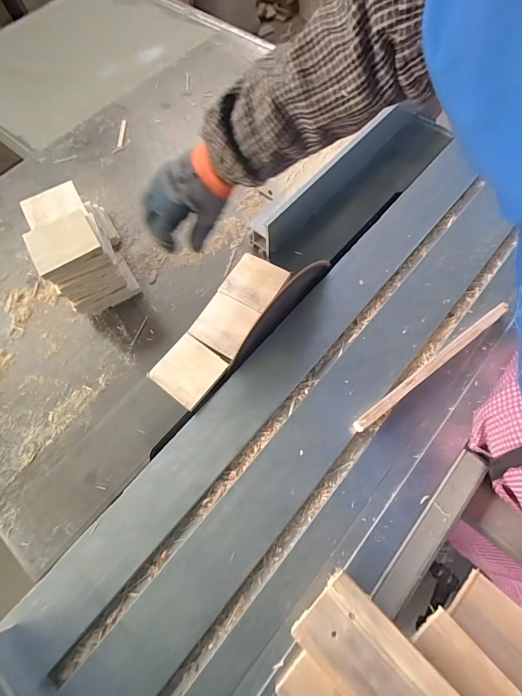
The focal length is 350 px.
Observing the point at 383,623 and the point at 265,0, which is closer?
the point at 383,623

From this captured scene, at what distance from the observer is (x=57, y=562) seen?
1.497 ft

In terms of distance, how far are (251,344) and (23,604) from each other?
445 millimetres

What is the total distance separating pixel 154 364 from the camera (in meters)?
0.553

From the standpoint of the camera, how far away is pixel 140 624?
422 millimetres

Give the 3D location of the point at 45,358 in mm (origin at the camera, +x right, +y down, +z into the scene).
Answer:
(-346, 16, 569)

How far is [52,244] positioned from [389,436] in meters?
0.543

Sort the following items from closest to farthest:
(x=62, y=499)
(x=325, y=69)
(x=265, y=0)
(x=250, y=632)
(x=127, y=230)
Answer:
(x=325, y=69) < (x=250, y=632) < (x=62, y=499) < (x=127, y=230) < (x=265, y=0)

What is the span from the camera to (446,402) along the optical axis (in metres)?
0.517

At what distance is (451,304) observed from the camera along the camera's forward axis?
57.1 centimetres

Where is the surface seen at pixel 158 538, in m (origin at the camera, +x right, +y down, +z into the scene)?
(-0.134, 0.248, 0.461)

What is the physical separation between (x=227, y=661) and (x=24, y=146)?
3.315 feet

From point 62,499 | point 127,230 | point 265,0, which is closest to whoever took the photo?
point 62,499

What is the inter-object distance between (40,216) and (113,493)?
450mm

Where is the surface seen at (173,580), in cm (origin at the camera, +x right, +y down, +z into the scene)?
(-10.8, 28.7, 43.7)

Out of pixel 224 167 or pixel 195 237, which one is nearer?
pixel 224 167

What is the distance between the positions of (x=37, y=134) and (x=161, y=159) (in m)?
0.308

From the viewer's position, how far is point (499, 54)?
0.203 m

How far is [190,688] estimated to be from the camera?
408mm

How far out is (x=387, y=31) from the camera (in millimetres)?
280

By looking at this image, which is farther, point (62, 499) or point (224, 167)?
point (62, 499)

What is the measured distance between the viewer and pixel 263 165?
1.286 ft

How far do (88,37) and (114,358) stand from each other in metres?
1.009
